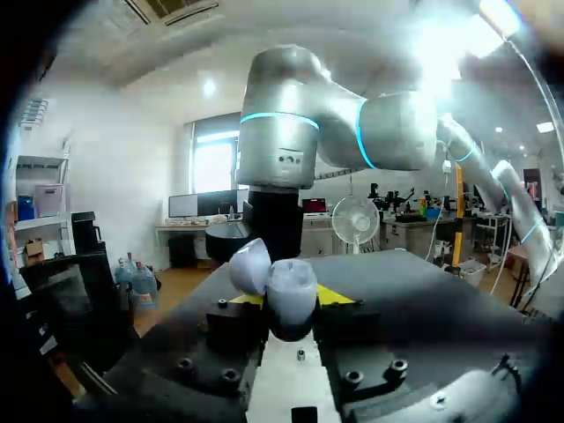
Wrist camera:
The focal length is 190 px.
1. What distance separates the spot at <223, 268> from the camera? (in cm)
Approx. 57.1 centimeters.
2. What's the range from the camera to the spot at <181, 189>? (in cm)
Approx. 277.5 centimeters.
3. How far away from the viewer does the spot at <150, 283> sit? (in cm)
Approx. 132.5 centimeters.
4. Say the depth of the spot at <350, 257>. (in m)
Approx. 0.620 meters.
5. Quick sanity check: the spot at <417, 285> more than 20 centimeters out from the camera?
Yes.
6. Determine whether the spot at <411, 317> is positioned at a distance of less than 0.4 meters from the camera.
Yes.
